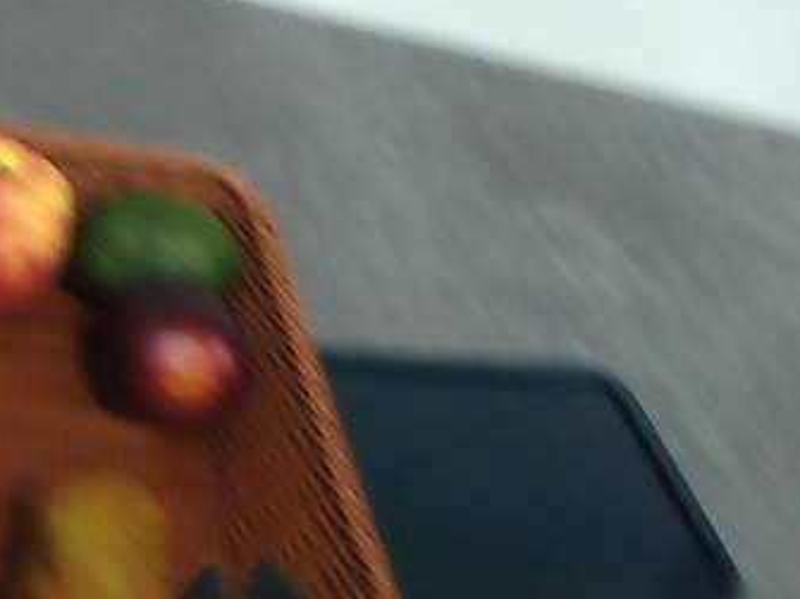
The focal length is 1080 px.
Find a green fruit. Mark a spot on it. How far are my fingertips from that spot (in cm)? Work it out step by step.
Where the fingertips would meet: pixel (248, 596), depth ≈ 12.3 cm
Green fruit: pixel (144, 237), depth ≈ 47.5 cm
Ahead = object depth - fingertip depth = 47.5 - 12.3 = 35.2 cm
Right of the fingertips ≈ -4.3 cm
Down from the fingertips ≈ -7.3 cm
Straight-line distance = sqrt(ahead^2 + right^2 + down^2) = sqrt(35.2^2 + (-4.3)^2 + (-7.3)^2) = 36.2 cm
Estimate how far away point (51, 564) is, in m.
0.362
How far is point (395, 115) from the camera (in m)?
0.772
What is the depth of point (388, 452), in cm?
53.1
